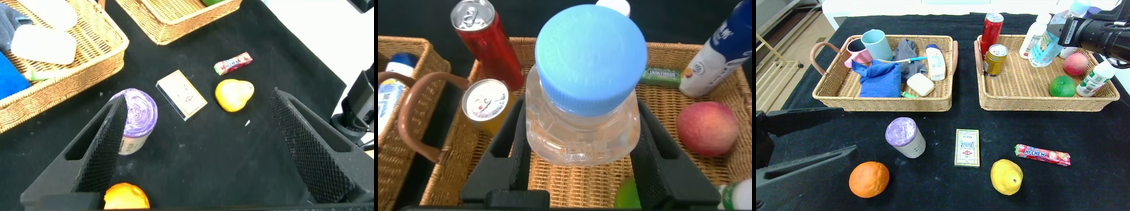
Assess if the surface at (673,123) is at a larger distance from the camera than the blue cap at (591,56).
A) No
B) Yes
B
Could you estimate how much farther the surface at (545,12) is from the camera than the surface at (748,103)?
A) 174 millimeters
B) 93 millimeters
A
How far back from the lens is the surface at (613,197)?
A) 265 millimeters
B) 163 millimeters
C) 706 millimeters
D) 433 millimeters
A
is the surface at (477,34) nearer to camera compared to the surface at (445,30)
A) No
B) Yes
B
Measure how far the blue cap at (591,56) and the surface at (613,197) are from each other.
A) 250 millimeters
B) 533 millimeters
A
